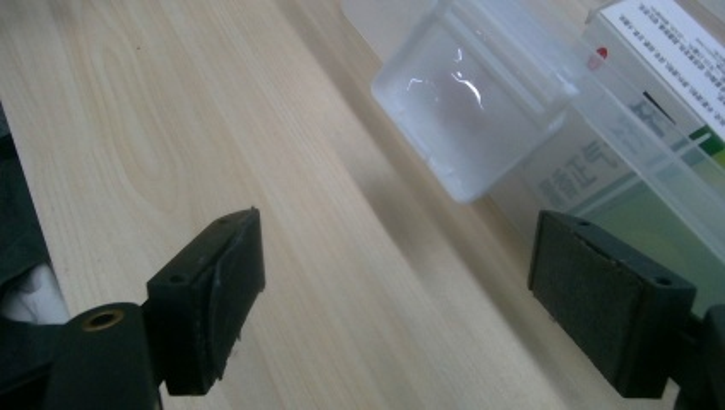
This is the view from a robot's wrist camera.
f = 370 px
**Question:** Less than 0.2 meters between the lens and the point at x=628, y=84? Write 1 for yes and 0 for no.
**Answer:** 1

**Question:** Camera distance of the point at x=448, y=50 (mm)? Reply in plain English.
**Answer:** In this image, the depth of the point at x=448, y=50 is roughly 141 millimeters.

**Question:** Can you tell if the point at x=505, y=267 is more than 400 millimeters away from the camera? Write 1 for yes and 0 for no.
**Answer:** 0

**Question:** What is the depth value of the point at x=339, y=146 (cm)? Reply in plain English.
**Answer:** In this image, the depth of the point at x=339, y=146 is roughly 21.7 centimeters.

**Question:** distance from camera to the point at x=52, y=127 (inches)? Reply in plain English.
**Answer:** Measured from the camera, the point at x=52, y=127 is 8.5 inches away.

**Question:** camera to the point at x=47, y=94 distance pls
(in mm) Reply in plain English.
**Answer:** Looking through the camera, the point at x=47, y=94 is about 224 millimeters away.

